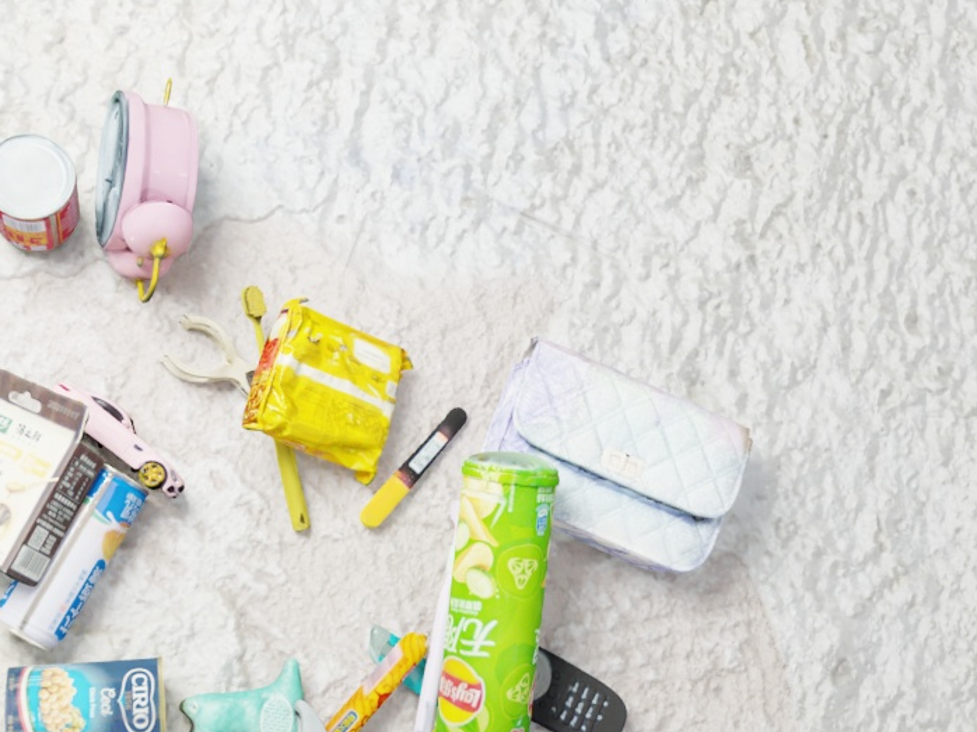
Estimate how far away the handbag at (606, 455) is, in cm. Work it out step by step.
Endpoints: (495, 411), (729, 511)
Physical size ≈ 19.8 cm
Size in the image = √((729 − 495)² + (511 − 411)²) = 254 px
Focal length ≈ 1280 px
Depth = focal length × physical size ÷ size in the image = 1280 × 19.8 ÷ 254 = 99.8 cm
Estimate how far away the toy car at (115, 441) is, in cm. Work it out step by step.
Endpoints: (60, 383), (175, 498)
Physical size ≈ 12.0 cm
Size in the image = √((175 − 60)² + (498 − 383)²) = 163 px
Depth = focal length × physical size ÷ size in the image = 1280 × 12.0 ÷ 163 = 94.2 cm
